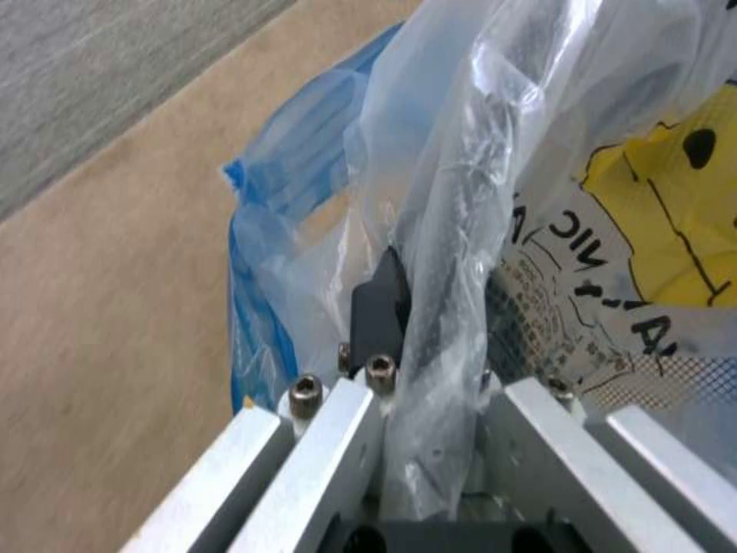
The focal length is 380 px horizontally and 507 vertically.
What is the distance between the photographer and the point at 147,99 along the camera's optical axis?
58.0 centimetres

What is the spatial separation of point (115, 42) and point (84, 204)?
24.6 centimetres

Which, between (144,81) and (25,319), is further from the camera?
(144,81)

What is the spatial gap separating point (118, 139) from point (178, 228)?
0.475 ft

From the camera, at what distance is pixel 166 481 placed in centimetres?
40.6

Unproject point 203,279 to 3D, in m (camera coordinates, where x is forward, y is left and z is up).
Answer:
(0.496, 0.220, 0.001)

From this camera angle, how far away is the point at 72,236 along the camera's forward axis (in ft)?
1.542

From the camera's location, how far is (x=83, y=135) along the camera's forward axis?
1.732 ft

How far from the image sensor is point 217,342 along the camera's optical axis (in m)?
0.472

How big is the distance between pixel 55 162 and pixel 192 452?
35.9cm

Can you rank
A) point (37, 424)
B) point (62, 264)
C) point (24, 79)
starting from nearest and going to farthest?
1. point (37, 424)
2. point (62, 264)
3. point (24, 79)

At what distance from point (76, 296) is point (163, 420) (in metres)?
0.160

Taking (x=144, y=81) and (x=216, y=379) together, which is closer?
(x=216, y=379)

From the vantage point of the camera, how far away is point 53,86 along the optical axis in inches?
21.36

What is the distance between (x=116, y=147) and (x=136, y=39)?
17.9cm

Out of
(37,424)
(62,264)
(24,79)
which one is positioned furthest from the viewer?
(24,79)

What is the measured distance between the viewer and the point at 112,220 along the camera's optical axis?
1.612ft

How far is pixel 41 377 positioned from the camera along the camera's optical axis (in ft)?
1.337

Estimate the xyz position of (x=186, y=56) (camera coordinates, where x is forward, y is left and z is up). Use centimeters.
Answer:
(63.1, 31.2, 28.7)

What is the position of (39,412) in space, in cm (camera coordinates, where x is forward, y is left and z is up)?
(39.5, 35.3, -10.5)

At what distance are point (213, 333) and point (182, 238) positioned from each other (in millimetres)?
115

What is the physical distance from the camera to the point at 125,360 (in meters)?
0.436

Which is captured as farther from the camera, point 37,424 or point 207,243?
point 207,243
